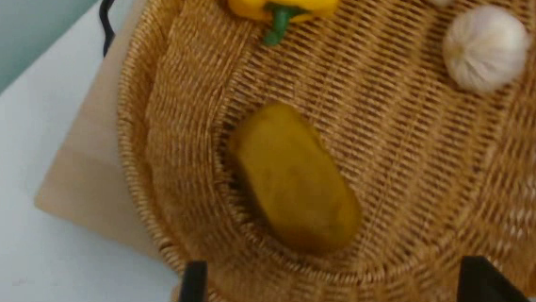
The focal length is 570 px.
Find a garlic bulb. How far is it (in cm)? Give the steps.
Location: (486, 48)
Opposite edges: (472, 8), (500, 87)
Apparent size = √((500 - 472)² + (87 - 8)²) = 84 px
True size ≈ 5.0 cm
Depth = focal length × true size / apparent size = 570 × 5.0 / 84 = 33.9 cm
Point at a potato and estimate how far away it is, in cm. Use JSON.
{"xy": [300, 183], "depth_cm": 31.6}
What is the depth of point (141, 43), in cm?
30.9
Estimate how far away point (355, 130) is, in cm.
36.6
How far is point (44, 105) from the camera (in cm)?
39.8
